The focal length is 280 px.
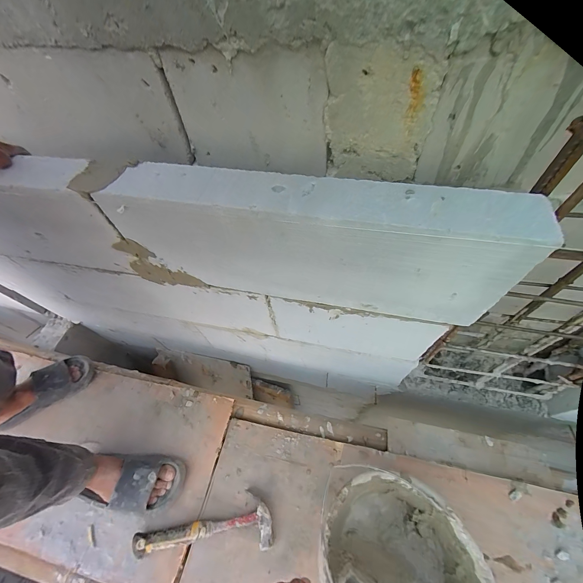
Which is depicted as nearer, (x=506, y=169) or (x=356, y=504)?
(x=506, y=169)

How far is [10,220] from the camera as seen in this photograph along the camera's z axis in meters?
0.492

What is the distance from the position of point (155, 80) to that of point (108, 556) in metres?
0.904

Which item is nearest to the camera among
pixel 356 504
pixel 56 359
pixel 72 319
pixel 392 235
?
pixel 392 235

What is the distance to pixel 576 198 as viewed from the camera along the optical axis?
29.3 cm

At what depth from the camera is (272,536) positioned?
1.823 feet

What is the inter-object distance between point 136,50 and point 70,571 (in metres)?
0.964

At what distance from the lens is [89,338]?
108.1 cm

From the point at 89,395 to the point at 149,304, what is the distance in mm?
352

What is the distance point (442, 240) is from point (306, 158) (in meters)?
0.291

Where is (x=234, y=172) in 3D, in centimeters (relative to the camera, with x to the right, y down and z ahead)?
(-7.9, -16.4, 38.2)

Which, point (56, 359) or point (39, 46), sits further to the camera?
point (56, 359)

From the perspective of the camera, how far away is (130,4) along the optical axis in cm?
36.5

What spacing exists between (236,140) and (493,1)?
370mm

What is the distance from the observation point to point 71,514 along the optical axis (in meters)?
0.618

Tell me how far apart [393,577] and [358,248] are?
1.410ft

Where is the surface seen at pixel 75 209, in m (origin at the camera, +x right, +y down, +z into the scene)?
(-0.330, -0.124, 0.423)

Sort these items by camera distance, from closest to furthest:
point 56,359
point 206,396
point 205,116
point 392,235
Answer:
point 392,235
point 205,116
point 206,396
point 56,359

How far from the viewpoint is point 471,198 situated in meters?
0.311

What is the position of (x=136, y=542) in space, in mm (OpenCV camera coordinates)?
(-316, 510, 565)

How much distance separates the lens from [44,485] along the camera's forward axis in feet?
1.492

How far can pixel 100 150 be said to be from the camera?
556mm

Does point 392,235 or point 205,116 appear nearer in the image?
point 392,235
